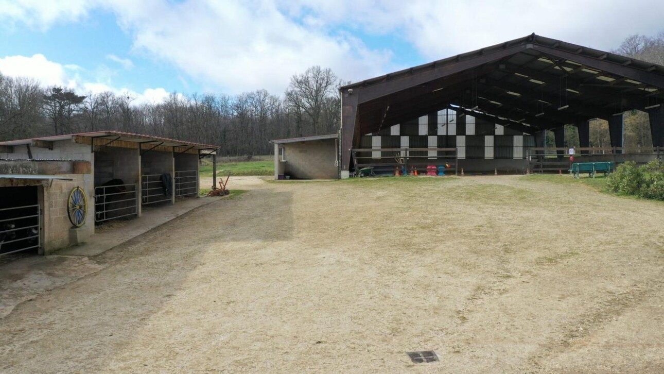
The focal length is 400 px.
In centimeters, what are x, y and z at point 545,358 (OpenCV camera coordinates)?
(183, 147, 340)

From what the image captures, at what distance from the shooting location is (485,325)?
4.09 metres

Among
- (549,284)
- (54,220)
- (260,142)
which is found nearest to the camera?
(549,284)

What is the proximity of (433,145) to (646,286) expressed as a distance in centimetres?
2562

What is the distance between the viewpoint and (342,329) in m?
4.05

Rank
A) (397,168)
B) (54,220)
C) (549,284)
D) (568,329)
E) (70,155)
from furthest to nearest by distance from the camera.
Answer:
1. (397,168)
2. (70,155)
3. (54,220)
4. (549,284)
5. (568,329)

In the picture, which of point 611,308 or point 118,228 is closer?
point 611,308

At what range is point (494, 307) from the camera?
4.54m

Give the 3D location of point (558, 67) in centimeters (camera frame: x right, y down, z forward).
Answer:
(1176, -622, 2064)

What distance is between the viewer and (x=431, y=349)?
11.9ft

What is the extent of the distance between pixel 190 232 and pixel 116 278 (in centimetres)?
347

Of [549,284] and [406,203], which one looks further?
[406,203]

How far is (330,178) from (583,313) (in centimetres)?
2081

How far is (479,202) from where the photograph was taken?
37.6ft

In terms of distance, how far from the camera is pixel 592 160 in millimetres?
23188

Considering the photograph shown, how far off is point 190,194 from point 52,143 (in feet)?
24.8

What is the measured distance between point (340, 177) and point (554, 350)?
18081 millimetres

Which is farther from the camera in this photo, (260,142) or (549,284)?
(260,142)

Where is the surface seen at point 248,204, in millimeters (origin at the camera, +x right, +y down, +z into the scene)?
(-2787, 592, 13227)

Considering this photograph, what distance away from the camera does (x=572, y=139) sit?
44469mm

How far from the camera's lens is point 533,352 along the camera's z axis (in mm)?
3514

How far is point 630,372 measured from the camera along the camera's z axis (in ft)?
10.3

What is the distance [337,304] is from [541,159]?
70.7ft
